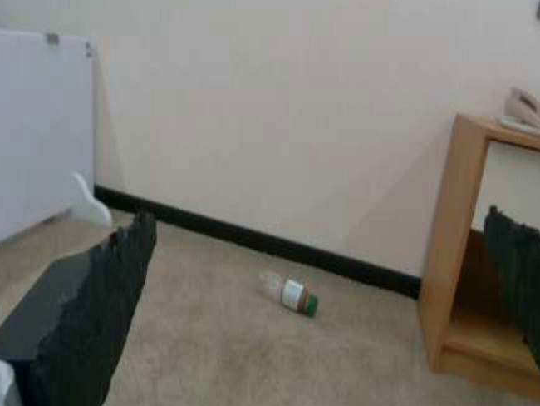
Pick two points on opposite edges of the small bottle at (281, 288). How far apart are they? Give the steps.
Physical span ≈ 17.5 cm
Endpoints: (260, 278), (316, 306)
Span in the image = √((316 − 260)² + (306 − 278)²) = 63 px
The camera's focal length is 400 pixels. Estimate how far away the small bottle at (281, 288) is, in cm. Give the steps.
Distance from the camera = focal length × physical span / span in the image = 400 × 17.5 / 63 = 111.1 cm
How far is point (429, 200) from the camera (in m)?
1.18
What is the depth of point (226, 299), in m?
1.04
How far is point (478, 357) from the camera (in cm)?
93.3
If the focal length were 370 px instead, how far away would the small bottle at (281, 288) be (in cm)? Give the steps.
Distance from the camera = focal length × physical span / span in the image = 370 × 17.5 / 63 = 102.8 cm
